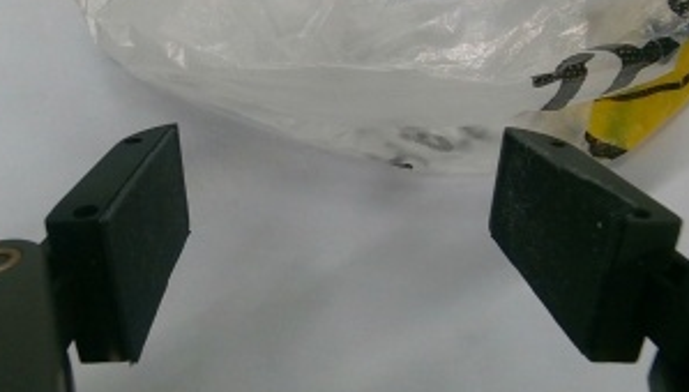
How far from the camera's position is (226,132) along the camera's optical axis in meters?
0.168

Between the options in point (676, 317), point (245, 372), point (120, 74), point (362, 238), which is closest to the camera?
point (676, 317)

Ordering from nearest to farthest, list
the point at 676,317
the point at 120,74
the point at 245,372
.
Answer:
the point at 676,317, the point at 245,372, the point at 120,74

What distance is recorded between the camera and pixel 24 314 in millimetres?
60

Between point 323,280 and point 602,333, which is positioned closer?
point 602,333

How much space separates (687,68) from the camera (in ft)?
0.602

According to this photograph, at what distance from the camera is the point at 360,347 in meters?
0.134

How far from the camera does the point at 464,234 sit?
0.155 metres

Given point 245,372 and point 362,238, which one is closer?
point 245,372

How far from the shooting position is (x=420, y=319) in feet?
0.457

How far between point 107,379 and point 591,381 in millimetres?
123

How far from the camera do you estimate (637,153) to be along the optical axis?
179 mm

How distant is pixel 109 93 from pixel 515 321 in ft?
0.504

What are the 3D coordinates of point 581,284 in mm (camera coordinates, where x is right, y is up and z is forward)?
(38, -14, 83)

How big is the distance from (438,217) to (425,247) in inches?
0.46

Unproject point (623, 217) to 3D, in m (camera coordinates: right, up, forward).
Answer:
(0.040, -0.003, 0.075)

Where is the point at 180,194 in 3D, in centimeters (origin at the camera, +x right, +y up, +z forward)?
(-3.5, 0.0, 10.5)

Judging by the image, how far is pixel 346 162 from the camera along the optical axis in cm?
16.5

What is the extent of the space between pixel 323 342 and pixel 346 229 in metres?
0.035

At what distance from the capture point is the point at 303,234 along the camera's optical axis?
0.490 feet

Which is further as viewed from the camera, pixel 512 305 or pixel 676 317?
pixel 512 305

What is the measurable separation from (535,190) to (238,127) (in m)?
0.106

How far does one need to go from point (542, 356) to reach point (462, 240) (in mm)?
37
